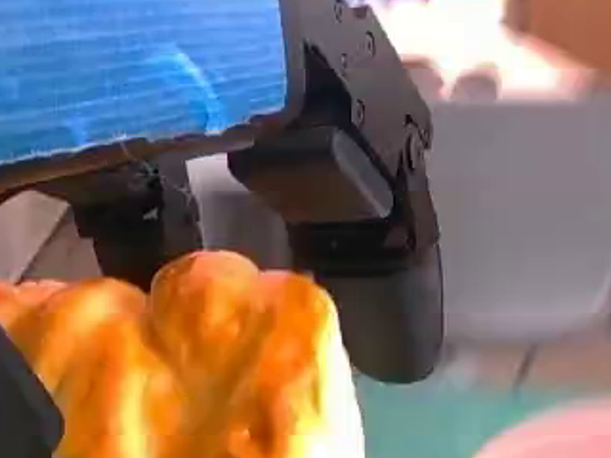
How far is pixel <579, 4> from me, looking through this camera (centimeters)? ~358.1 cm
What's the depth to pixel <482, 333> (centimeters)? ~112.2 cm
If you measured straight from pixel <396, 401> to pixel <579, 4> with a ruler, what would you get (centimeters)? ~353.4 cm
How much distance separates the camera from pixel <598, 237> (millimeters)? ~1076 mm
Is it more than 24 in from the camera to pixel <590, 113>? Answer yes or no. Yes
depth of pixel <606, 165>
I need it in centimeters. ~100.9 cm
